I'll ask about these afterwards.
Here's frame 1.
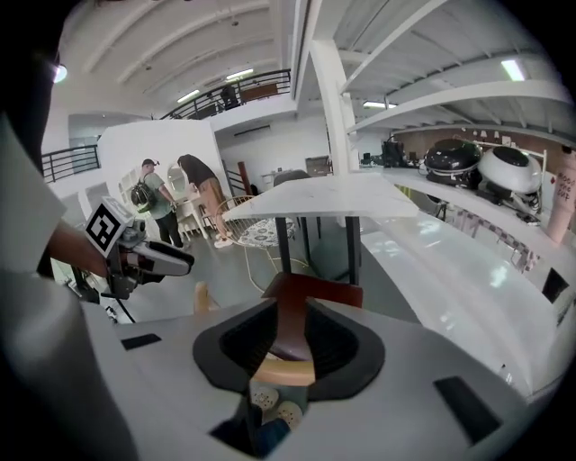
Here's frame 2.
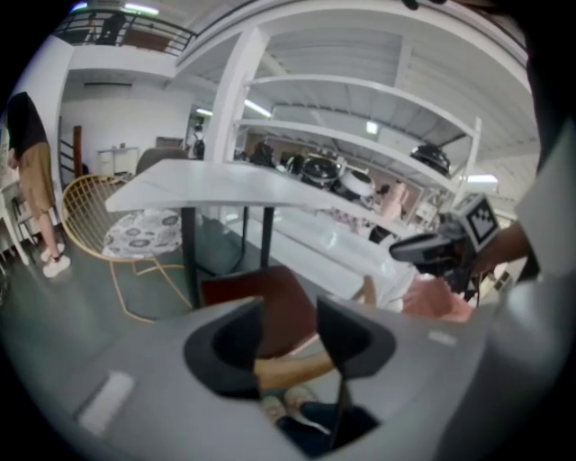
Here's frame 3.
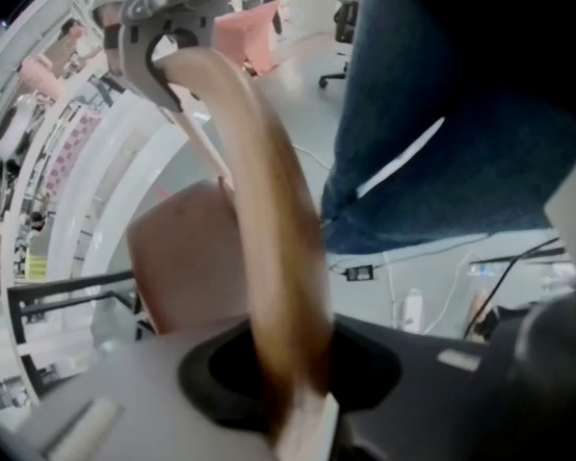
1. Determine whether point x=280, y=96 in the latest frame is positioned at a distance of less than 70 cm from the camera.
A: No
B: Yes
A: No
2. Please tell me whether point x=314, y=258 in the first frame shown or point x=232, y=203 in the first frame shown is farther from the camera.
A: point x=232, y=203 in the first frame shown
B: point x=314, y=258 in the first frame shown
A: point x=232, y=203 in the first frame shown
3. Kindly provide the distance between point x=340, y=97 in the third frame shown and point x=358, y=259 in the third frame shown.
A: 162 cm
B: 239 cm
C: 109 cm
C: 109 cm
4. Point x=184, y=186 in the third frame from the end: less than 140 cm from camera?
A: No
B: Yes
A: No
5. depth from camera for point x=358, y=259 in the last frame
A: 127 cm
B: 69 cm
B: 69 cm
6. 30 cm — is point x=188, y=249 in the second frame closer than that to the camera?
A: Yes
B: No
B: No
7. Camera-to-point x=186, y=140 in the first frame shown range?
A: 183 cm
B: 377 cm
A: 183 cm
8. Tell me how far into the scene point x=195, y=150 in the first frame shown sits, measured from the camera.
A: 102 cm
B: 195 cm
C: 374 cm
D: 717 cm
B: 195 cm
